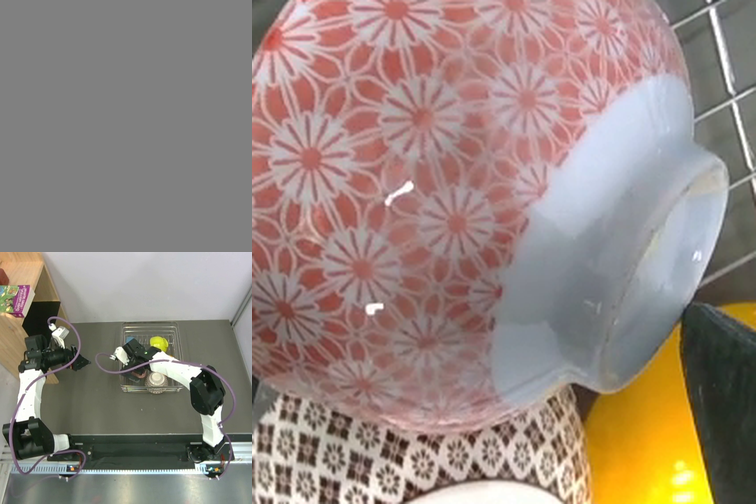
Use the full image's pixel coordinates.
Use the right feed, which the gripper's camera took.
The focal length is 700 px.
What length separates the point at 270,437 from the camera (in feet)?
0.642

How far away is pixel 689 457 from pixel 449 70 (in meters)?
0.161

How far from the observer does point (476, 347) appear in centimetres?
11.1

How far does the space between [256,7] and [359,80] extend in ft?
0.320

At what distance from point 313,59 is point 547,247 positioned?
0.150ft

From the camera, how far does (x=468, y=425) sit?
124mm

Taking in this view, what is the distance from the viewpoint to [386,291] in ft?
0.344

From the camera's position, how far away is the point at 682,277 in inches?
5.37

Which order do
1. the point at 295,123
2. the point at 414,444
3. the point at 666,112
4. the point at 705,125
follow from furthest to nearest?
the point at 705,125 → the point at 414,444 → the point at 666,112 → the point at 295,123

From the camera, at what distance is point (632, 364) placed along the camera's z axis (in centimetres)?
12.8

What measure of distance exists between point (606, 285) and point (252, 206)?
56mm

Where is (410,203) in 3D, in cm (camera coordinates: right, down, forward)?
(-1.4, -0.7, 10.3)

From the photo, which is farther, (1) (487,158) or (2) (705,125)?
(2) (705,125)

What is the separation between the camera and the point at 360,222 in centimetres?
10.3

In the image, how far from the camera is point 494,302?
10.9cm

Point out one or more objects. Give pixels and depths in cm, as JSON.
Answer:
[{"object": "pinkish-red bowl", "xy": [437, 147], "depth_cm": 10.3}, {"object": "orange bowl", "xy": [683, 487], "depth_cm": 22.0}]

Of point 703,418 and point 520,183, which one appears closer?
point 520,183

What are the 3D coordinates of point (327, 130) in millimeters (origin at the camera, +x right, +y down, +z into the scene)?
(-26, -18, 102)
